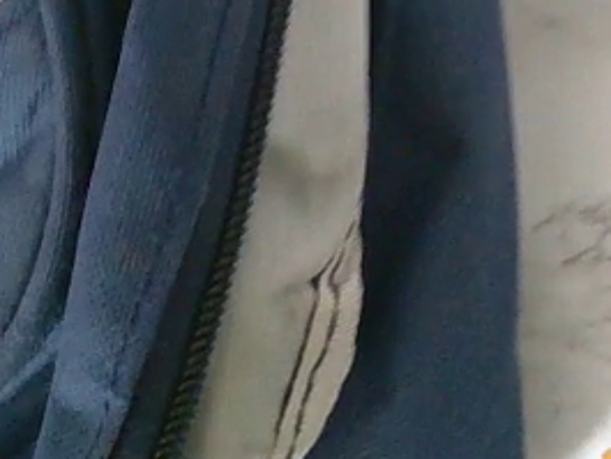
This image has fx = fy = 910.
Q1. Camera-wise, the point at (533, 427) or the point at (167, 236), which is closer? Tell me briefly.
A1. The point at (167, 236), I think.

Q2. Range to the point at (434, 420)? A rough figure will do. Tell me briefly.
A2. Somewhere near 14 centimetres.

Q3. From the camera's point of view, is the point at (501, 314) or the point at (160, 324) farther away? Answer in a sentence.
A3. The point at (501, 314) is further away.

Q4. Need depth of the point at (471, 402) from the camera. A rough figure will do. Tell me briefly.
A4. Looks like 14 centimetres.

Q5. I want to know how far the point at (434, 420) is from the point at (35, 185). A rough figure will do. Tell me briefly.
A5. About 7 centimetres, straight-line.

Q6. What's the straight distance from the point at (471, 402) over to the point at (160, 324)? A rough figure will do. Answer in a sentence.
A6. It's about 6 centimetres.

